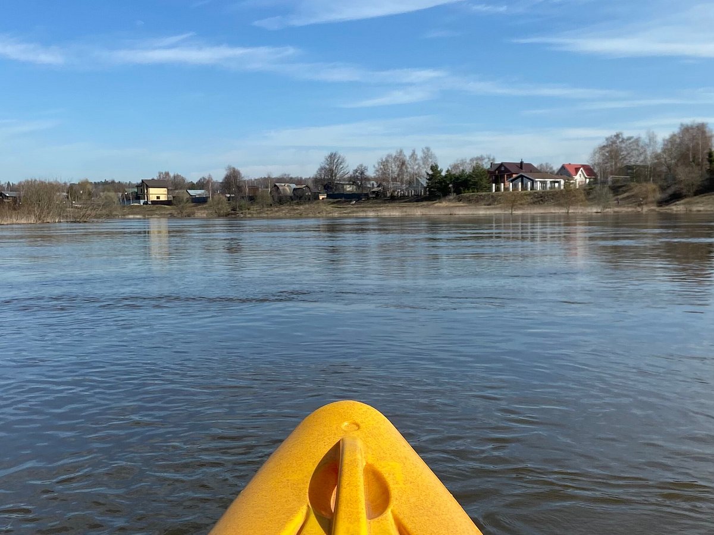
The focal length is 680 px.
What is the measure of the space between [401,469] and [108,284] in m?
16.3

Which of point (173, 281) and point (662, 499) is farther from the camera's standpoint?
point (173, 281)

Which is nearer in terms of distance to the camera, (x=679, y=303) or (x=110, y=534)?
(x=110, y=534)

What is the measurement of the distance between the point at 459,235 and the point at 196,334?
1214 inches

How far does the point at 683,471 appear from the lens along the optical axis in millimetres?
5031

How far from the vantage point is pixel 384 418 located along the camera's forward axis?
11.5 ft

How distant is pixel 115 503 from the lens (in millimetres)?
4699

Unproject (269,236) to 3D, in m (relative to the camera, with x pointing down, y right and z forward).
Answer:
(-1.95, -5.56, 43.12)

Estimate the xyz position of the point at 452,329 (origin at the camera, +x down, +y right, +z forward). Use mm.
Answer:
(964, 1495, 10586)

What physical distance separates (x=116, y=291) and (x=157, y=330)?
19.6ft

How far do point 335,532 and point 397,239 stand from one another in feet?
111

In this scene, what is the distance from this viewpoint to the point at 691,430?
586 cm

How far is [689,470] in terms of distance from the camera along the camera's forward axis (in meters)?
5.04

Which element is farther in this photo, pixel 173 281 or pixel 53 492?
pixel 173 281

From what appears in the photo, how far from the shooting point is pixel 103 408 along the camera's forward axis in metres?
6.79

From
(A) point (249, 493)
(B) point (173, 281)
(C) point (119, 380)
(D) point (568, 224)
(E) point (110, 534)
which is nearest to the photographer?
(A) point (249, 493)

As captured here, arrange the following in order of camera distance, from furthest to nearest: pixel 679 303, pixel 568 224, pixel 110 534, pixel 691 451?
pixel 568 224 > pixel 679 303 > pixel 691 451 > pixel 110 534

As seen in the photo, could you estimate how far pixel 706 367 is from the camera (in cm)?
785

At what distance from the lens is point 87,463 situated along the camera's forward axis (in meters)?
5.39

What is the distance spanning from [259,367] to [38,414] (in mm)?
2566

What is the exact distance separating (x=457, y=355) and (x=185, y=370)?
3.43 m

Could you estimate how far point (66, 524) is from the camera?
4.40m

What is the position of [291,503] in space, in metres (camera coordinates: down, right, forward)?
(1.03, -0.29, 2.94)
